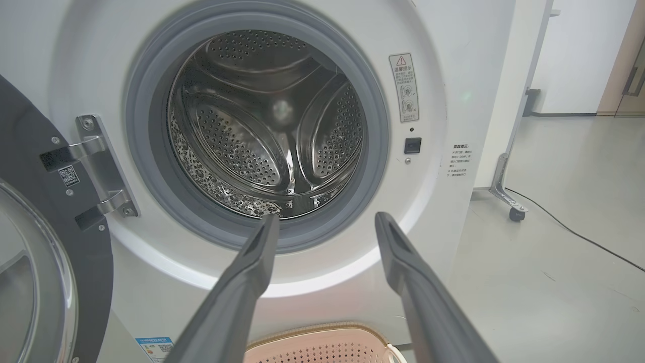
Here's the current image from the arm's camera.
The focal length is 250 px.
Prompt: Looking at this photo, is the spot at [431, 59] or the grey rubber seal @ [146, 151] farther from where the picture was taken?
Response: grey rubber seal @ [146, 151]

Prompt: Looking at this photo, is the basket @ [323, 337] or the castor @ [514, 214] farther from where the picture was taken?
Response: castor

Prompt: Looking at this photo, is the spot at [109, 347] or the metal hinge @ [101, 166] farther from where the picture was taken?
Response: spot at [109, 347]

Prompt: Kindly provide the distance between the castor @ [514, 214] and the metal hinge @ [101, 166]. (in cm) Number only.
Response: 117.8

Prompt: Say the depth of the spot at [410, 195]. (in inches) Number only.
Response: 12.2

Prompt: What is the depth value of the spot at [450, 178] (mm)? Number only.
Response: 299

